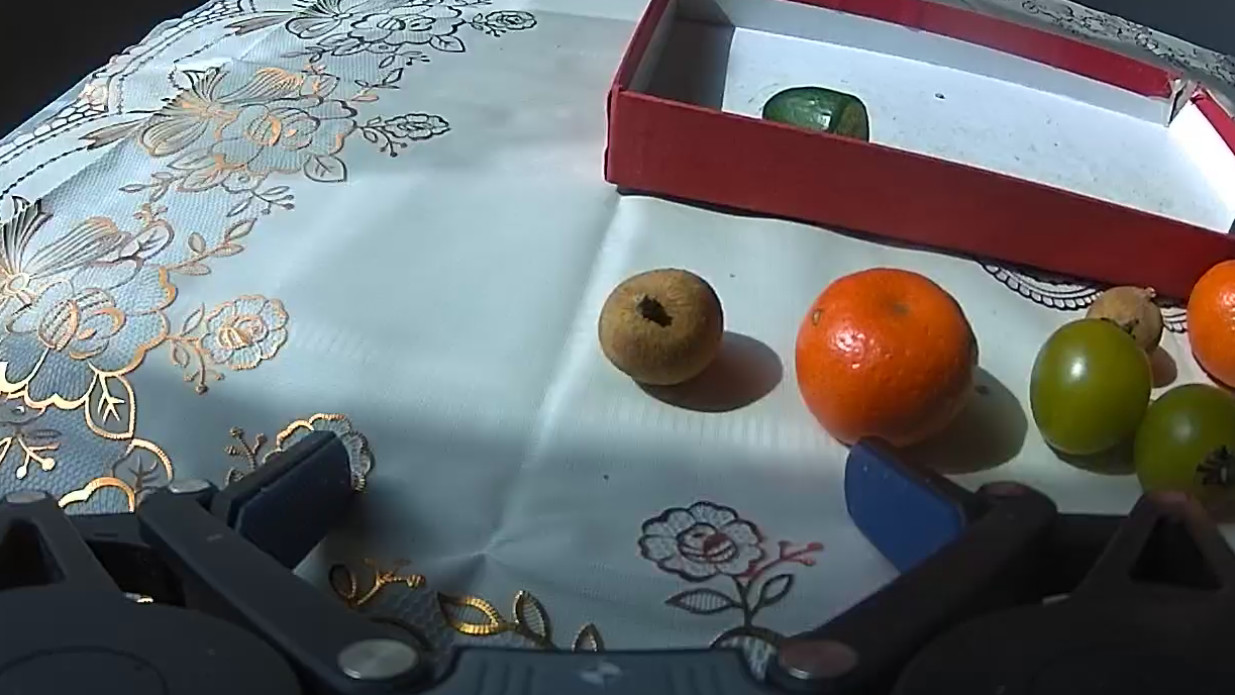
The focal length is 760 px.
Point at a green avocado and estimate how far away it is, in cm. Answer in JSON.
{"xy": [818, 106], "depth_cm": 24.8}
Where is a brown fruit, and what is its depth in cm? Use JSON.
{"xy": [660, 325], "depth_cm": 16.9}
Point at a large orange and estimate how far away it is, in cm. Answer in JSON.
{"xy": [885, 357], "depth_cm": 15.3}
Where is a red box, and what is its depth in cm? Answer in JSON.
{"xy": [1031, 102], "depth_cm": 34.6}
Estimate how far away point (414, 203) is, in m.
0.236
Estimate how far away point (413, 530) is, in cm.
14.1
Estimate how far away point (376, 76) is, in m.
0.310
